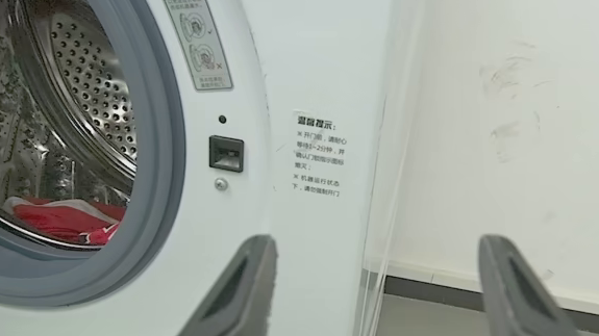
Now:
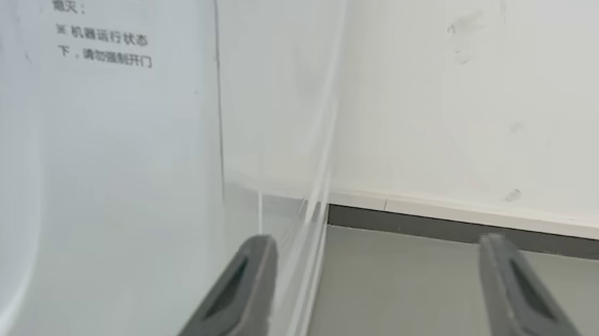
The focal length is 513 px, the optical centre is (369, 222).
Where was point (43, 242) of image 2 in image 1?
hidden
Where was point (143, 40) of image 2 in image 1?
[337, 183]
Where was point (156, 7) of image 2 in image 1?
[347, 169]
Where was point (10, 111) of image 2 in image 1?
[243, 211]
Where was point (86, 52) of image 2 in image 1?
[306, 187]
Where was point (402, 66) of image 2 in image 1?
[453, 163]
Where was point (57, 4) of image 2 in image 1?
[297, 164]
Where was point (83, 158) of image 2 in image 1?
[289, 240]
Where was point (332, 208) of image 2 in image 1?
[389, 279]
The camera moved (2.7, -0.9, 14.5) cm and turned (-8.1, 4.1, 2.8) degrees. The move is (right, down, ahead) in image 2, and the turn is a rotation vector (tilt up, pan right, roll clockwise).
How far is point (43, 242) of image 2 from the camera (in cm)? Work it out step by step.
Match in image 1: hidden, so can't triangulate
Depth ≈ 20.8 cm
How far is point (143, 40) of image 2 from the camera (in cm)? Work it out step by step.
Match in image 1: (337, 183)
Lens distortion: small
With the camera's turn undone = (337, 183) rotated by (8.1, -4.1, -2.8) degrees = (295, 111)
Parallax in x = 295 − 143 = 152 px
Pixels from centre = 295 − 369 = -74 px
Depth = (focal length × move right − pixels from centre × move ahead) / parallax = (513 × 2.7 − (-74) × 14.5) / 152 = (1385.1 − (-1073)) / 152 = 2458.1 / 152 = 16.2 cm
